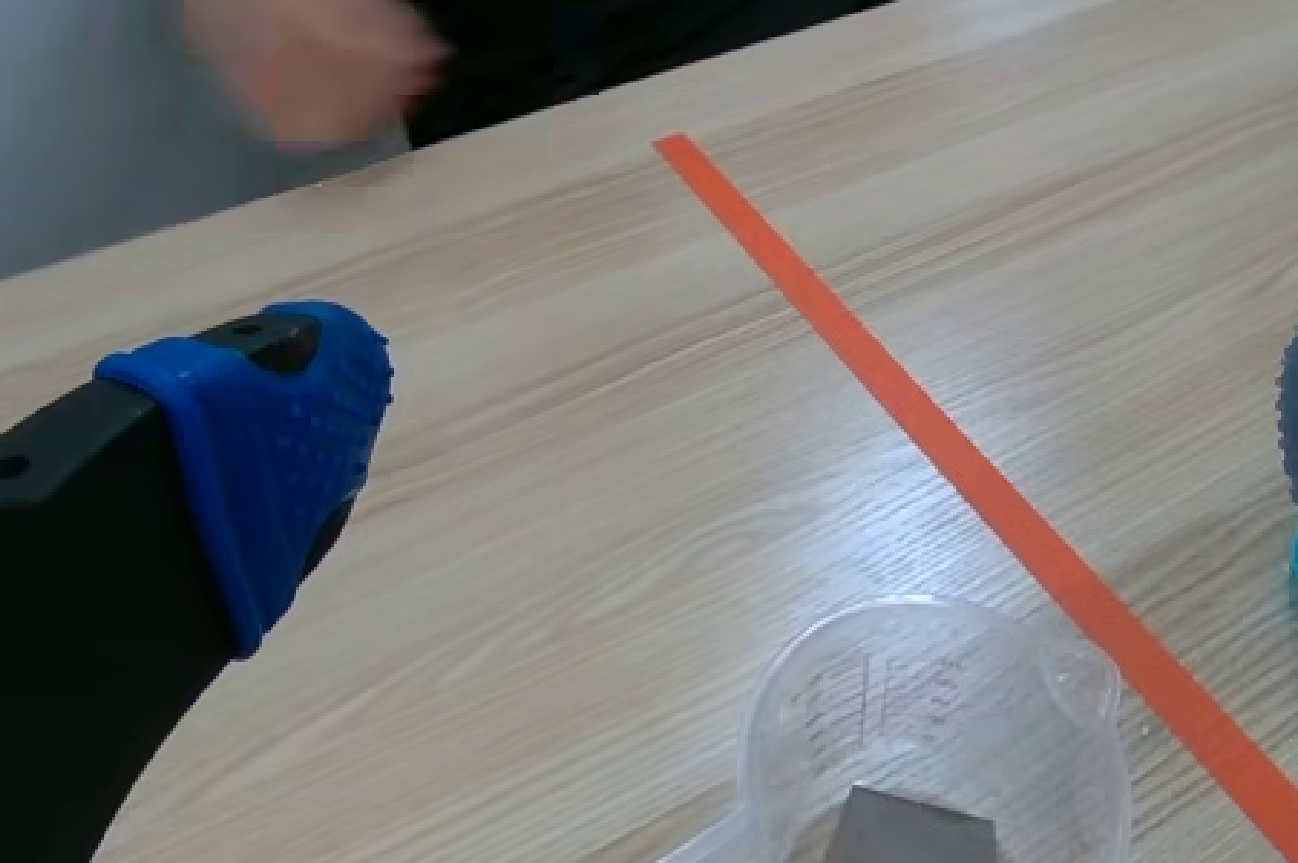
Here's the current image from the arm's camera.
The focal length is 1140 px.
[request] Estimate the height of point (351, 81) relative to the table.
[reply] Its height is 0.031 m.
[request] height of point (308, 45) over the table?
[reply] Its height is 0.051 m.
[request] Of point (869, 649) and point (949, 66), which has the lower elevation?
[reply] Point (949, 66) is lower.
